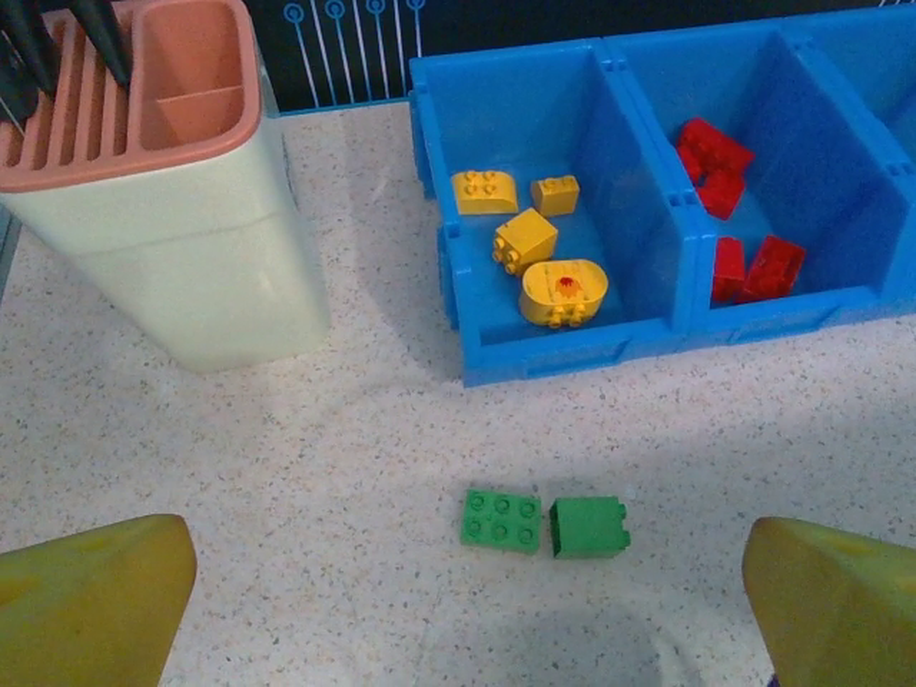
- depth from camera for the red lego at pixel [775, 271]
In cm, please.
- 43.0 centimeters
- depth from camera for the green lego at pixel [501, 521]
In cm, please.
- 34.8 centimeters
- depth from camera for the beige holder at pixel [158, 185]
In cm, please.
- 25.4 centimeters
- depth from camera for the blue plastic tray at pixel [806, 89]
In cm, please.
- 41.7 centimeters
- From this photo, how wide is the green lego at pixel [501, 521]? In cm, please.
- 3.3 centimeters
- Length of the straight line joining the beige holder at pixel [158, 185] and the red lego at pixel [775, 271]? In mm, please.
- 423 millimeters
